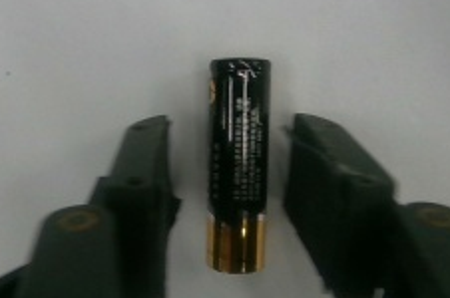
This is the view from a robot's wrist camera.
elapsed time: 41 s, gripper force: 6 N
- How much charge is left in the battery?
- Can't tell from the photo.
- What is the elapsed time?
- The elapsed time is 41 s.
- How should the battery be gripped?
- Close the jaws gently on its long sides, without crushing or puncturing it.
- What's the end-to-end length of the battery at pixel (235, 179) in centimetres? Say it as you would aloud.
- Five centimetres.
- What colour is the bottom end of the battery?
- The bottom end of the battery is gold.
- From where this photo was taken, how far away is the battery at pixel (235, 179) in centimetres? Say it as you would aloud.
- Ten centimetres.
